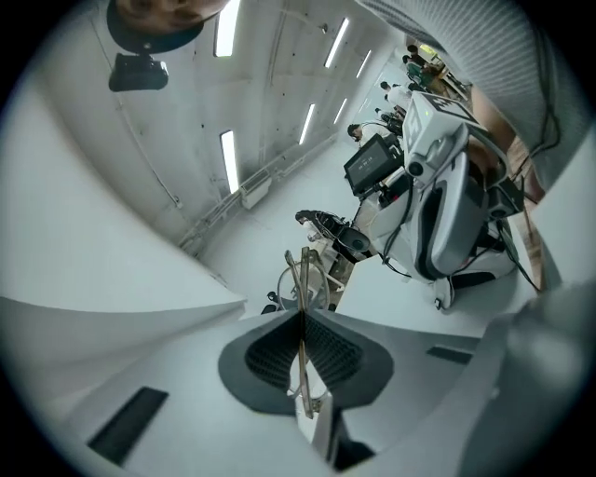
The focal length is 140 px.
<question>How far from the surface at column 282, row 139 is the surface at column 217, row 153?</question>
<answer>225 centimeters.</answer>
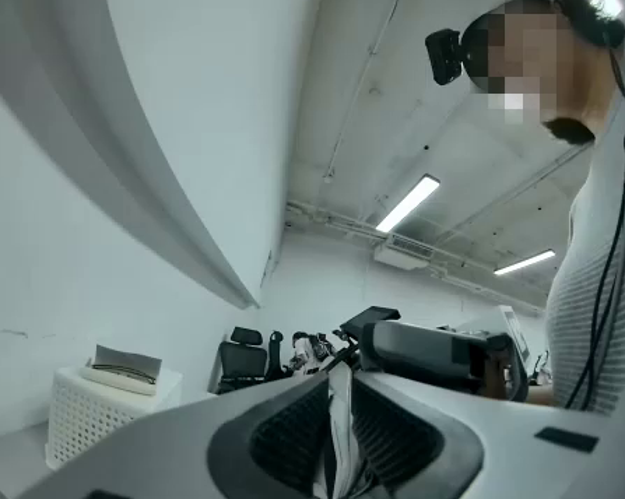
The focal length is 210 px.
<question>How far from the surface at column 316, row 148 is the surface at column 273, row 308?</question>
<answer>278 centimeters.</answer>
